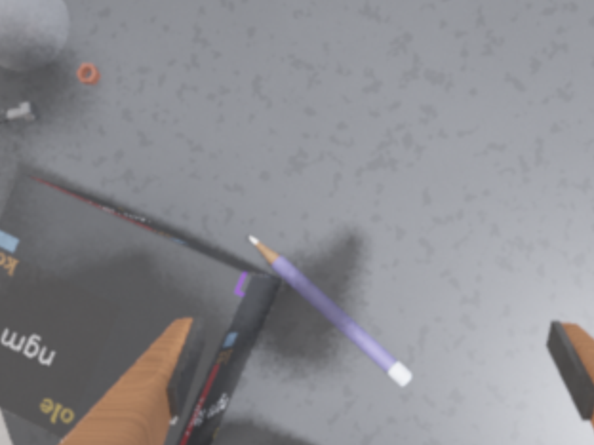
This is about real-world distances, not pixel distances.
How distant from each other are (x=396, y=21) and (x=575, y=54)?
0.090 meters

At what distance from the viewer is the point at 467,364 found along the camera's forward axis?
0.921ft

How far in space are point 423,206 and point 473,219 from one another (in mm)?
25

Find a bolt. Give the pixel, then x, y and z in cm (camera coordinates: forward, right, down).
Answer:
(12, 115), at (33.5, -15.0, -5.7)

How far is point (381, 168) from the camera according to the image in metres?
0.301

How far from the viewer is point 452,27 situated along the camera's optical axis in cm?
30.3

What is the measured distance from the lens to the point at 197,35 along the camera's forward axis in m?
0.329

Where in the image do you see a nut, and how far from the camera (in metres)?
(92, 78), 0.331 metres

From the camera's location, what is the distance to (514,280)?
0.281 m

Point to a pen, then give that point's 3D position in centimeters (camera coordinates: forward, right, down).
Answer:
(336, 314), at (28.8, 1.9, 4.5)

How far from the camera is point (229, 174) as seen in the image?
0.316m

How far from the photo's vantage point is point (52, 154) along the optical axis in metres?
0.336

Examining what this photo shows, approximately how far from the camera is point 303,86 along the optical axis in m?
0.314

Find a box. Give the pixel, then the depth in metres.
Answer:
(98,314), 0.255 metres

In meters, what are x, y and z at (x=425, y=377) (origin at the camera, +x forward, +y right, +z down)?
(0.284, 0.063, 0.075)

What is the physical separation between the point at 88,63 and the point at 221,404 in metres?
0.196

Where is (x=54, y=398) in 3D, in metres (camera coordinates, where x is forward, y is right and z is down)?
(0.254, -0.100, 0.073)

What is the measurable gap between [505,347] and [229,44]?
21.0 centimetres
